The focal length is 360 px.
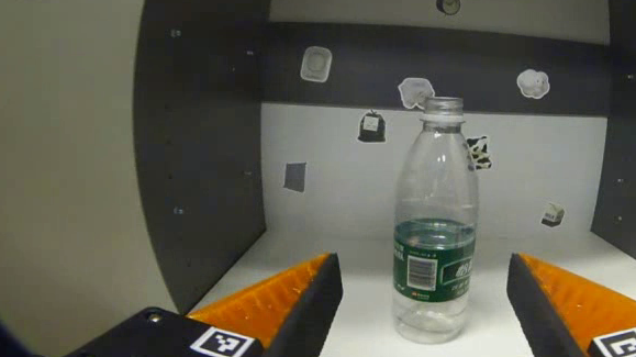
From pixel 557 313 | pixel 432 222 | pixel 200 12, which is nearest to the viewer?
pixel 557 313

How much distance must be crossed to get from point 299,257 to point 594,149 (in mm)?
442

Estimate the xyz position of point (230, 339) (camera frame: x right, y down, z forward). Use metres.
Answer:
(-0.029, 0.053, 0.090)

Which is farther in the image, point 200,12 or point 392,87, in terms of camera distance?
point 392,87

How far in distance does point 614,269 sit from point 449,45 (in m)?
0.394

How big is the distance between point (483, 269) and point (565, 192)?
184 millimetres

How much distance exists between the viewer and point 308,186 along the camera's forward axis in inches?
18.66

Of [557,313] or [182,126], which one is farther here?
[182,126]

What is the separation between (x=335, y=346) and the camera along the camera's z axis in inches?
10.71

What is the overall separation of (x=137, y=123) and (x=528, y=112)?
17.21 inches

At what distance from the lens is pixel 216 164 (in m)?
0.356

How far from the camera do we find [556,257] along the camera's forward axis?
379mm

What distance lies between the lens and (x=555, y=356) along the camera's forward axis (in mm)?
76

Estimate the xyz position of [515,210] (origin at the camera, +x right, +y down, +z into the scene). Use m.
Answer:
(0.267, 0.061, 0.433)

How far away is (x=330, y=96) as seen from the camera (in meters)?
0.433

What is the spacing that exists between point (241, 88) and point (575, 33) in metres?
0.451

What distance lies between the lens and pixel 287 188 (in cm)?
48.1

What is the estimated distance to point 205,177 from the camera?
334 millimetres

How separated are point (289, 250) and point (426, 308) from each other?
24.4 cm

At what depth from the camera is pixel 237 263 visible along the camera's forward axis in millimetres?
416

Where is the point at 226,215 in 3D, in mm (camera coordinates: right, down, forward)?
(-104, 50, 387)

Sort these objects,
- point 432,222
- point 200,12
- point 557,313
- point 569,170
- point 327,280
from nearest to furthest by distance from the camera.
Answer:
1. point 557,313
2. point 327,280
3. point 432,222
4. point 200,12
5. point 569,170

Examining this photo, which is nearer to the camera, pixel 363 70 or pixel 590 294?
pixel 590 294
